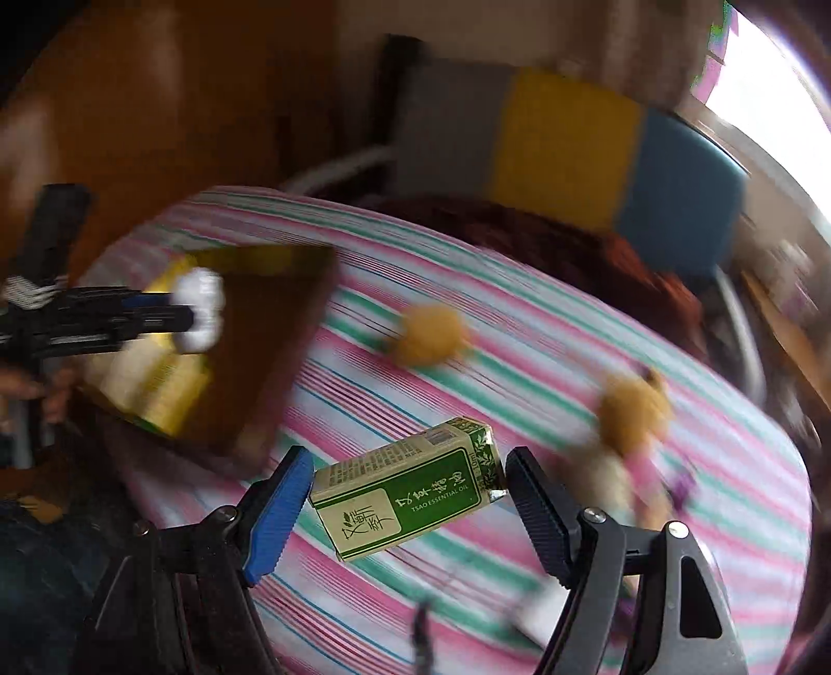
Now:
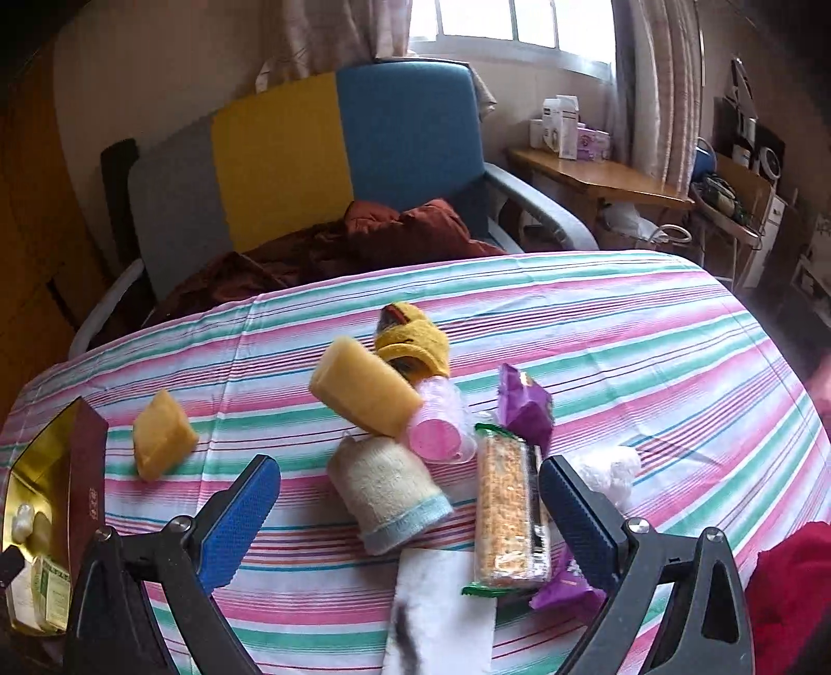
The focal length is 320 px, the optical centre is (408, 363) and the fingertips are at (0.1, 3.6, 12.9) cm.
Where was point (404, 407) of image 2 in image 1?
[636, 441]
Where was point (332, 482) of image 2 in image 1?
[568, 464]
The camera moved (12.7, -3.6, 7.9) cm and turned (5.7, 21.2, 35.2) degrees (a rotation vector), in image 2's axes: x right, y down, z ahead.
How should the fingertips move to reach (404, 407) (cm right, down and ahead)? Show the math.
Match in image 1: (636, 441)
Lens distortion: too large to triangulate
Depth ≈ 19.5 cm
Right of the camera = (x − centre x) × depth ÷ focal length = (404 − 408) × 19.5 ÷ 320 = -0.2 cm
Down from the camera = (y − centre y) × depth ÷ focal length = (407 − 363) × 19.5 ÷ 320 = 2.7 cm
Offset = (right, down, depth) − fingertips = (-0.2, 2.7, 19.5) − (0.1, 3.6, 12.9) = (-0.3, -0.9, 6.6) cm
Is that point where the fingertips would close? no
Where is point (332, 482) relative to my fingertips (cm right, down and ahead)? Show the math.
Match in image 1: (568, 464)
Lens distortion: too large to triangulate
Depth ≈ 19.3 cm
Right of the camera ≈ -4.9 cm
Down from the camera ≈ 7.7 cm
Offset = (right, down, depth) − fingertips = (-4.9, 7.7, 19.3) − (0.1, 3.6, 12.9) = (-5.0, 4.1, 6.4) cm
Is that point where the fingertips would close? no
